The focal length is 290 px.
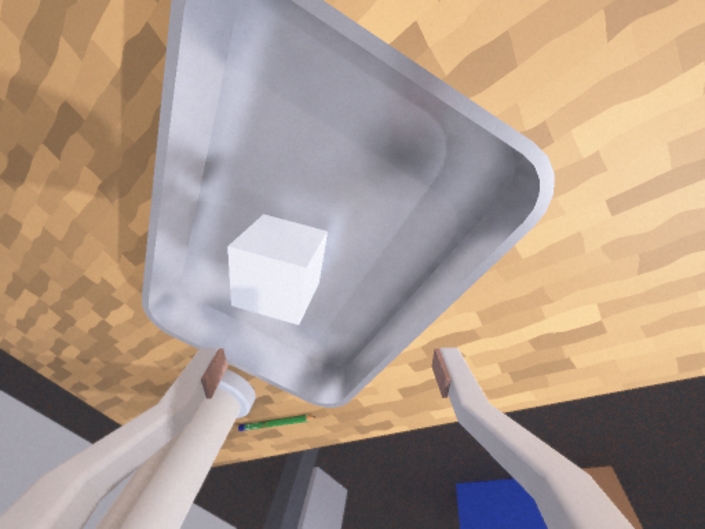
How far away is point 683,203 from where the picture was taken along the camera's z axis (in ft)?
0.60

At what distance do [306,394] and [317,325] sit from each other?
0.07 metres

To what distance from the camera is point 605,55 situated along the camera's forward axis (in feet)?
0.51

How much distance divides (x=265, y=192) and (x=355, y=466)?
2731mm

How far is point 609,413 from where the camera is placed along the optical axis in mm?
1513

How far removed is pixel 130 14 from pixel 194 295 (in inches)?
9.13

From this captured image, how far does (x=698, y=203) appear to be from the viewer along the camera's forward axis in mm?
182

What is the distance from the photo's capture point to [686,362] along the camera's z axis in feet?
0.81

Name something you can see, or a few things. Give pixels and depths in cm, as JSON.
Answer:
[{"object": "pencil", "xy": [276, 422], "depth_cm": 42.0}, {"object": "cube", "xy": [276, 267], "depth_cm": 19.8}, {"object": "tray", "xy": [328, 168], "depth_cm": 21.1}]

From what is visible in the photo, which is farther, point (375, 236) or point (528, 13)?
point (375, 236)

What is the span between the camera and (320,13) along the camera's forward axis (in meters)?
0.13

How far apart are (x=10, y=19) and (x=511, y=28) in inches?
12.85

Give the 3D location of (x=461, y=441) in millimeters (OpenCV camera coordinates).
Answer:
(715, 1155, 1897)

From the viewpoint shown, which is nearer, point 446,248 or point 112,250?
point 446,248

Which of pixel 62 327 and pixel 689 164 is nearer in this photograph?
pixel 689 164

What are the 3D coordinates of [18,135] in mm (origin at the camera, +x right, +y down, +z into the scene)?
(-286, -110, 249)

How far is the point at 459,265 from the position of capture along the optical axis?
0.673 feet

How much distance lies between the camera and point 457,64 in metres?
0.17
